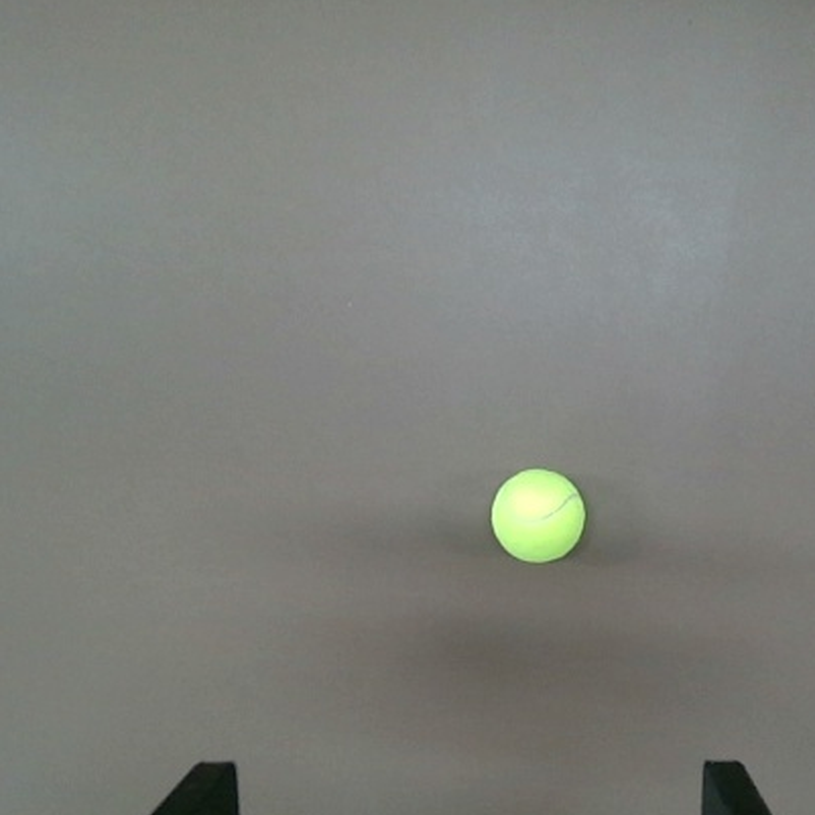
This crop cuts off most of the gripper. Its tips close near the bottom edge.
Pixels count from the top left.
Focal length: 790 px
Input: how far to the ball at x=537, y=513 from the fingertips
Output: 37.1 centimeters
